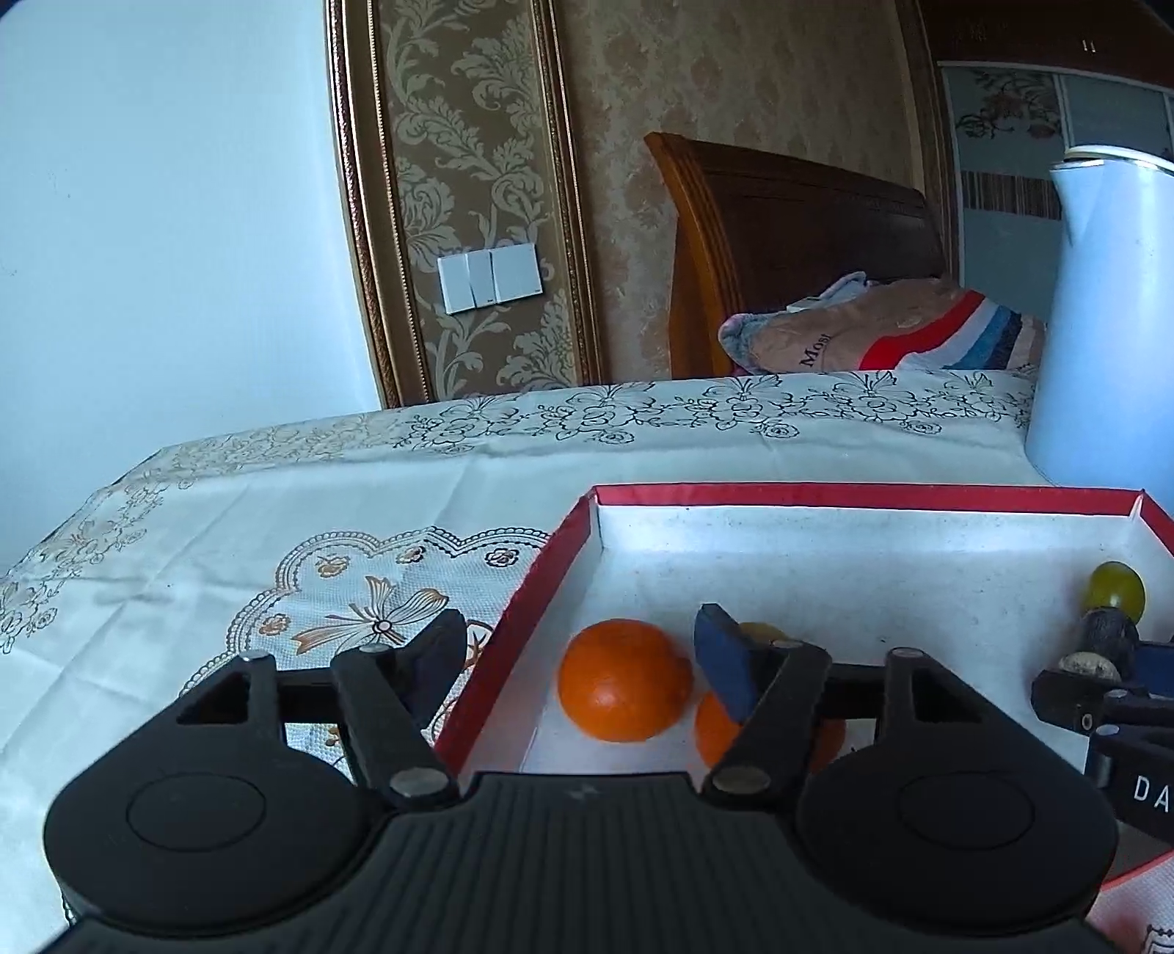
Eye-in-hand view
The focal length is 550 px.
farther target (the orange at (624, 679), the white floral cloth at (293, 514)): the white floral cloth
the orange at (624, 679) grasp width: 1.8 in
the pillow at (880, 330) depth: 38.0 in
